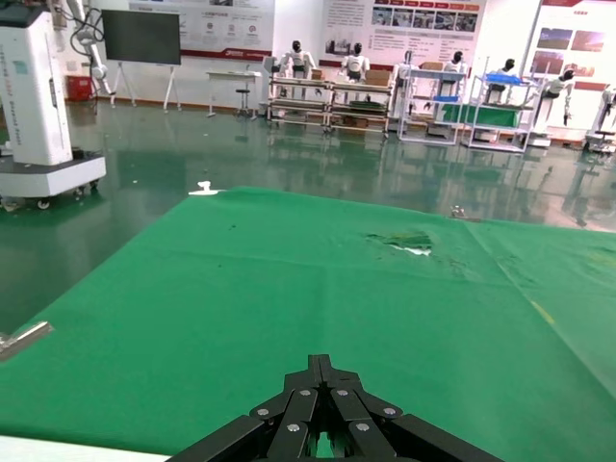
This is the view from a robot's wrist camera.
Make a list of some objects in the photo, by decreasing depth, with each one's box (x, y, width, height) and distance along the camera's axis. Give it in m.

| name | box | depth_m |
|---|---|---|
| red box | [66, 76, 26, 26] | 5.695 |
| metal rack cart | [267, 76, 64, 55] | 5.687 |
| white table | [207, 71, 55, 48] | 5.652 |
| black monitor | [102, 10, 79, 55] | 5.586 |
| wall poster | [129, 0, 146, 62] | 5.468 |
| metal rack cart | [328, 83, 65, 56] | 5.458 |
| cardboard box | [311, 69, 13, 12] | 5.424 |
| humanoid robot | [280, 40, 37, 59] | 5.408 |
| cardboard box | [366, 70, 25, 17] | 5.309 |
| humanoid robot | [341, 42, 29, 41] | 5.304 |
| humanoid robot | [528, 69, 47, 78] | 5.303 |
| metal rack cart | [398, 69, 68, 76] | 5.217 |
| wall poster | [320, 0, 167, 68] | 5.206 |
| metal rack cart | [461, 72, 80, 81] | 5.142 |
| humanoid robot | [584, 86, 32, 69] | 5.066 |
| humanoid robot | [485, 59, 30, 45] | 5.063 |
| wall poster | [526, 0, 90, 90] | 4.734 |
| white mobile robot base | [0, 4, 106, 205] | 2.304 |
| green tablecloth | [0, 189, 616, 273] | 0.410 |

